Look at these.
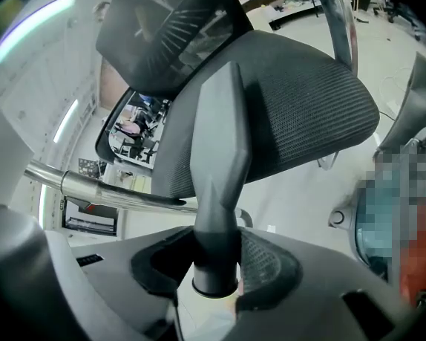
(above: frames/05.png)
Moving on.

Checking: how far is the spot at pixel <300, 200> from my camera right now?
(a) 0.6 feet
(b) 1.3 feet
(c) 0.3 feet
(b) 1.3 feet
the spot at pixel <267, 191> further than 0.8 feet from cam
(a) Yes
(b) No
(a) Yes
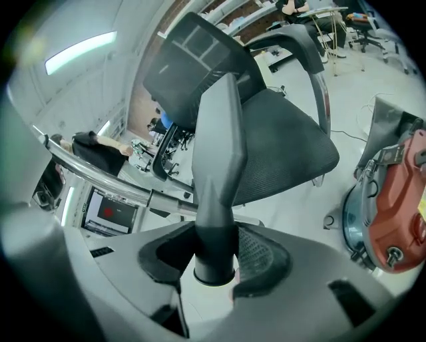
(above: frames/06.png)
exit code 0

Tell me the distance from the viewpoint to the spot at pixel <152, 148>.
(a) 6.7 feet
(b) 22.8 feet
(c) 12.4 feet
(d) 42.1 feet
(a) 6.7 feet
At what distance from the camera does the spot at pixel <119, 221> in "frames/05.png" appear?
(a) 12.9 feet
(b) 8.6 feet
(a) 12.9 feet
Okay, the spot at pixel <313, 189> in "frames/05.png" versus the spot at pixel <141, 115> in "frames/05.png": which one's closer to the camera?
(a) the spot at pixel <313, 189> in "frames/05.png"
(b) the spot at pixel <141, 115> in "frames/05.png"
(a) the spot at pixel <313, 189> in "frames/05.png"
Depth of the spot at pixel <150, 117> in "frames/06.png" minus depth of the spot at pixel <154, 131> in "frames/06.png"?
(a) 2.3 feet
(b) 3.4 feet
(b) 3.4 feet
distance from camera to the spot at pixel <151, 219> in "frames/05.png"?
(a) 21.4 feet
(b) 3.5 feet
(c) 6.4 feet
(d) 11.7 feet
(c) 6.4 feet
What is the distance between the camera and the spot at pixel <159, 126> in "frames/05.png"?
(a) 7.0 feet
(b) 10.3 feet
(b) 10.3 feet
